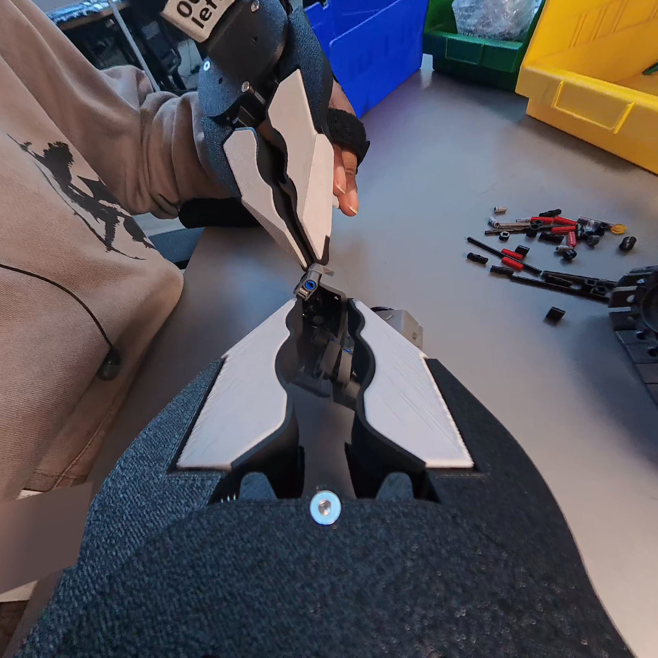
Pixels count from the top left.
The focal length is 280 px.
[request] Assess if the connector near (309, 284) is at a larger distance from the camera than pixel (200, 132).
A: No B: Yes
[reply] A
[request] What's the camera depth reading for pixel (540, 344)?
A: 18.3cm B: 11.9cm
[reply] A
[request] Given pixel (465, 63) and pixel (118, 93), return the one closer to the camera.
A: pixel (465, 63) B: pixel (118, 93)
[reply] B
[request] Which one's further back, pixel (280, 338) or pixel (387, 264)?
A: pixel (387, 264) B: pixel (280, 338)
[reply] A
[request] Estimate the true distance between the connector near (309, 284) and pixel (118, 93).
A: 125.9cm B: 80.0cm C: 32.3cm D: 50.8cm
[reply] C
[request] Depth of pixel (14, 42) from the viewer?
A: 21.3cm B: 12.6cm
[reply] A
